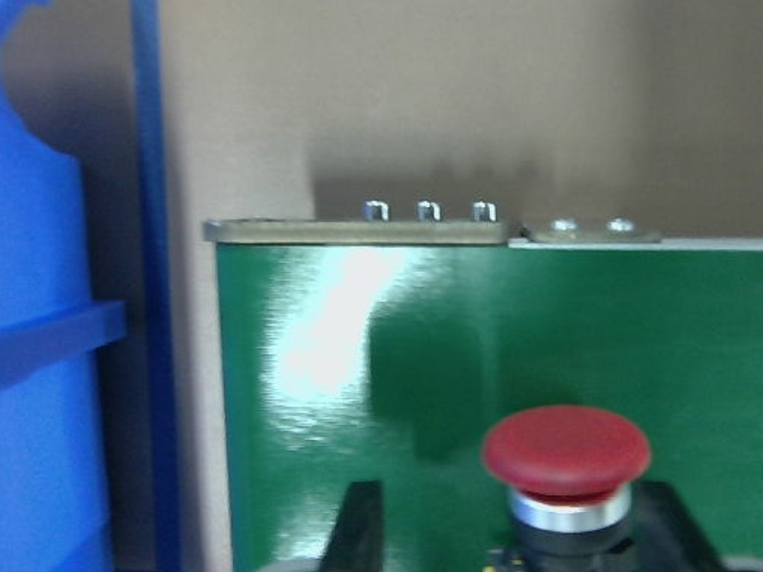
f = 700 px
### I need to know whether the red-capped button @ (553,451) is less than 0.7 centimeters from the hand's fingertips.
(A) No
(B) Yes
A

